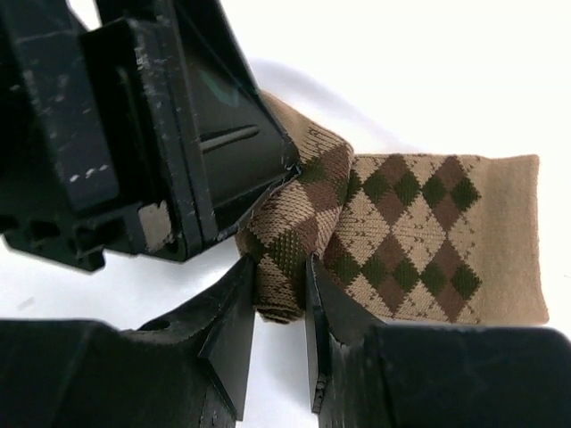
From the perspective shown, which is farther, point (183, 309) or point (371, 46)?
point (371, 46)

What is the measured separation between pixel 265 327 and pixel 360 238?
0.215 ft

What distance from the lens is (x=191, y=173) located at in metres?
0.07

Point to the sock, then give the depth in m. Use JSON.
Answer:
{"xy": [428, 241], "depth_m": 0.163}

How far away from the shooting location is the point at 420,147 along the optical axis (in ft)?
0.57

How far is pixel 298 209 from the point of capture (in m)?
0.14

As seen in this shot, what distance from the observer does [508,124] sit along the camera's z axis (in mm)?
169

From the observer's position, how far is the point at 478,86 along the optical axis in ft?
0.56

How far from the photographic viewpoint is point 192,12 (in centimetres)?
9.0

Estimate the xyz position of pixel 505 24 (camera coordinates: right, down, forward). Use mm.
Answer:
(105, -93, 172)

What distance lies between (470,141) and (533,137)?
2.9 centimetres

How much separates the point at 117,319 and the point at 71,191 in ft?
0.50

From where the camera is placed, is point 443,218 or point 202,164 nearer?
point 202,164

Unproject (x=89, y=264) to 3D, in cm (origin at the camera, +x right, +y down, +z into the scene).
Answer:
(-4.2, 1.1, 7.2)

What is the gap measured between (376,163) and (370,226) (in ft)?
0.10

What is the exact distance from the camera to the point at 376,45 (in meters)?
0.18

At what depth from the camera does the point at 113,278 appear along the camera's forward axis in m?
0.19

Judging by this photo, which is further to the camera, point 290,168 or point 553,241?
point 553,241
